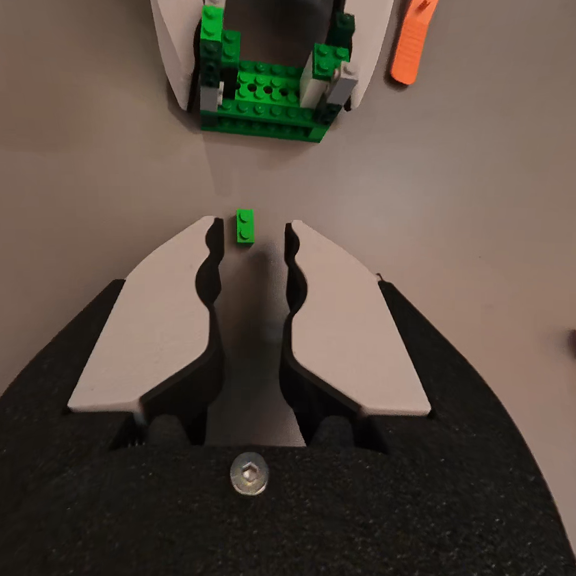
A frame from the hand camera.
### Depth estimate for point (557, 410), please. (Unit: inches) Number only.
7.5

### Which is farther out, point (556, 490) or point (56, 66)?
point (556, 490)

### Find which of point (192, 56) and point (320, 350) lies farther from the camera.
point (192, 56)

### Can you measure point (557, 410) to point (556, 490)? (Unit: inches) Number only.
1.4

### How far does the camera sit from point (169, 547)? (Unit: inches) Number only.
1.8

